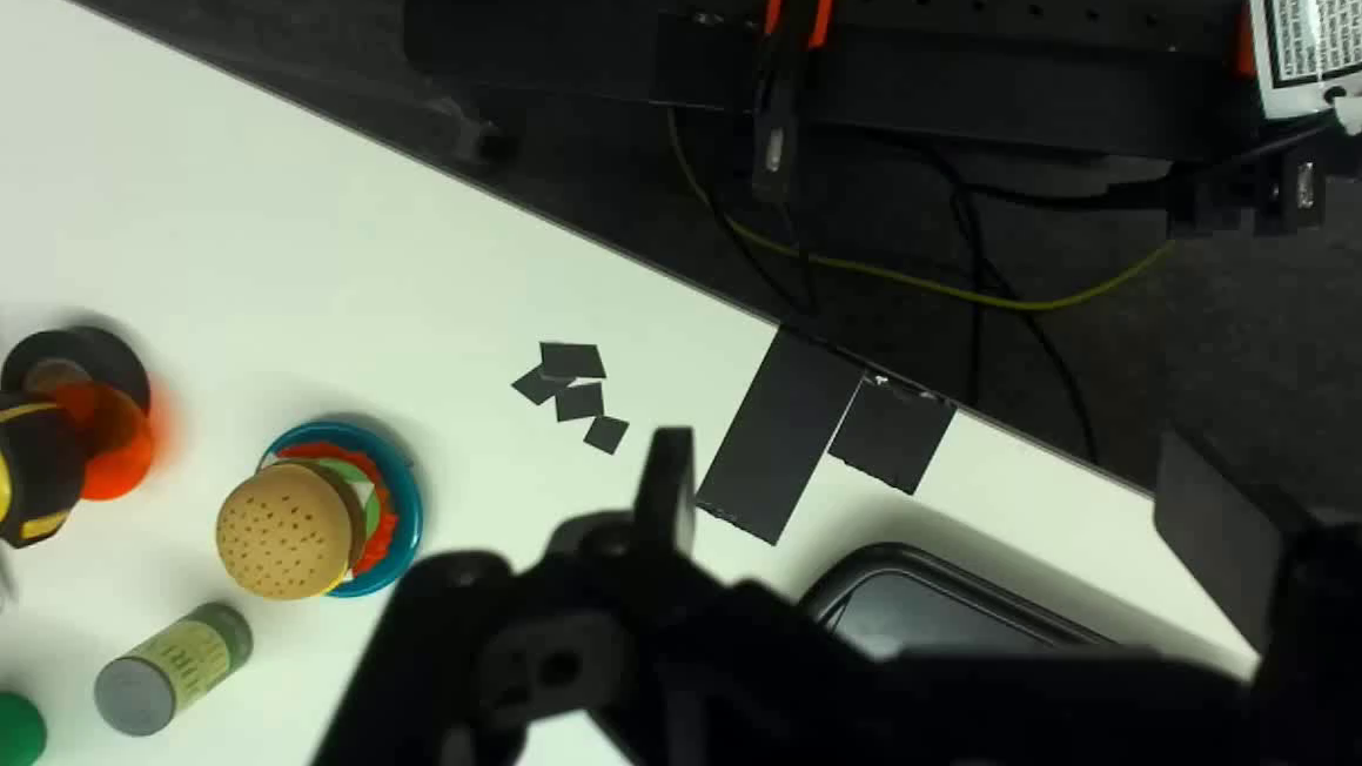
object width the can at (174, 667):
41 mm
the can at (174, 667) depth:
444 mm
